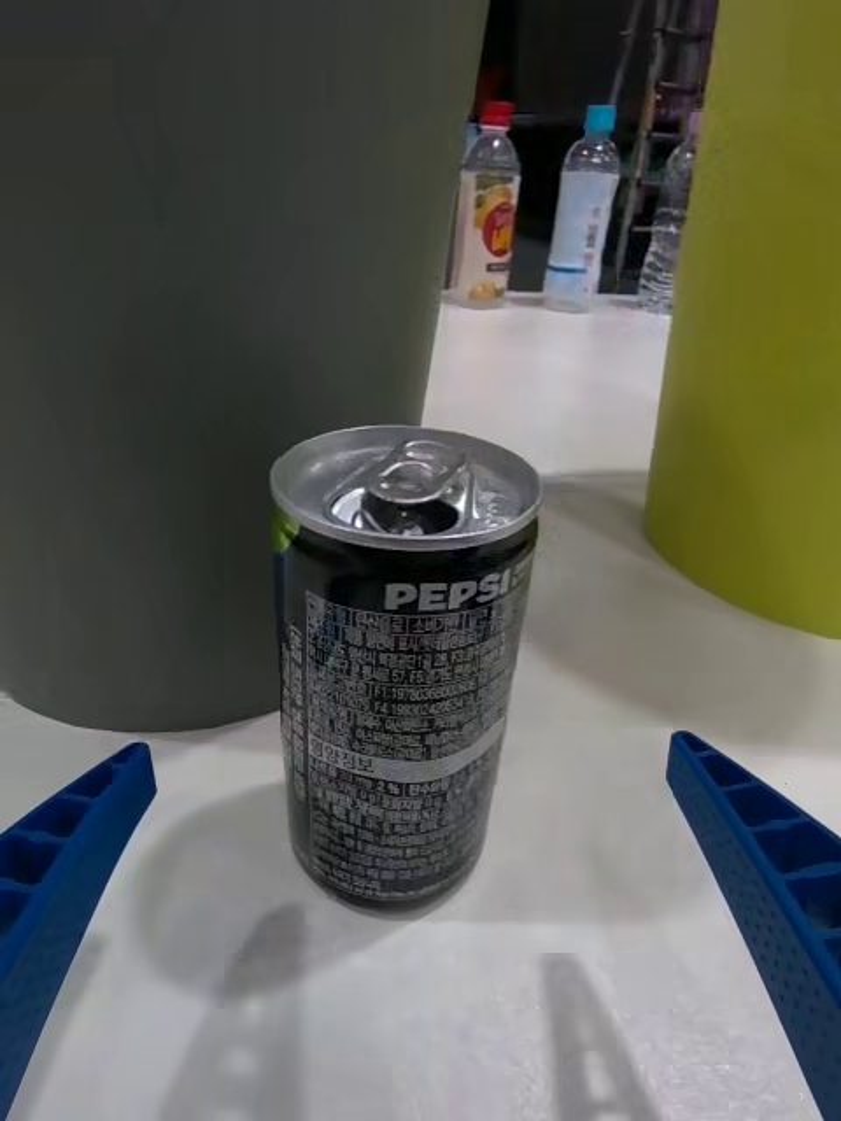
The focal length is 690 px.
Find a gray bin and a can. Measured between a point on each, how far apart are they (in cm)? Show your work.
Gray bin: at (188, 251), depth ≈ 13.8 cm
Can: at (402, 592), depth ≈ 11.6 cm
Offset in the image plane ≈ 8.1 cm
Depth offset = 13.8 − 11.6 = 2.2 cm
Distance = √(offset in the image plane² + depth offset²) = √(8.1² + 2.2²) = 8.4 cm
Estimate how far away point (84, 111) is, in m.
0.121
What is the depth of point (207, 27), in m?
0.119
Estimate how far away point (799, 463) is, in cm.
24.9
